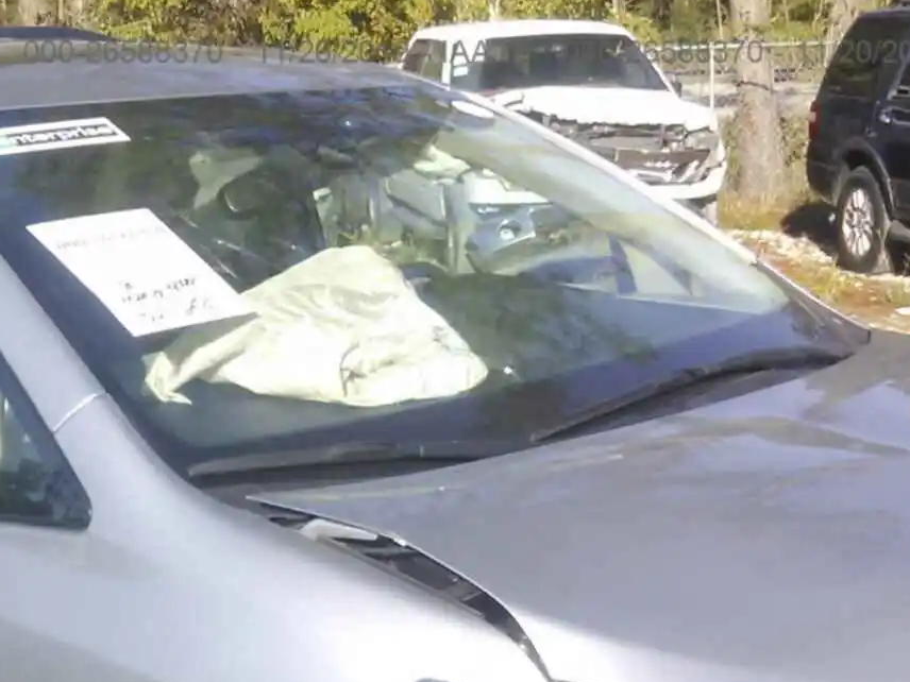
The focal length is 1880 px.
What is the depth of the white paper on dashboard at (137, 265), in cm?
312.9
